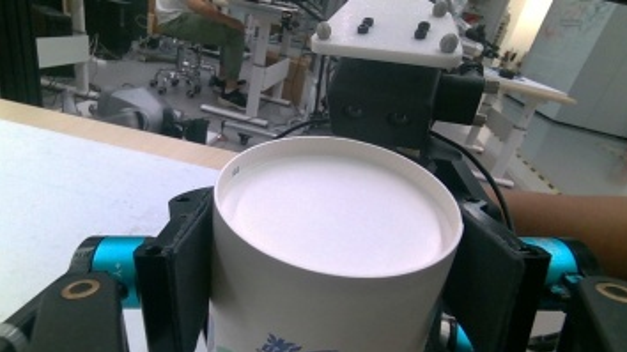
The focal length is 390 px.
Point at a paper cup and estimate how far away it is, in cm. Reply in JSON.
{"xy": [339, 227], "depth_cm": 8.8}
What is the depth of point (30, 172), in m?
0.384
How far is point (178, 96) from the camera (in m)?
2.883
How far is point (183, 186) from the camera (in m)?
0.421
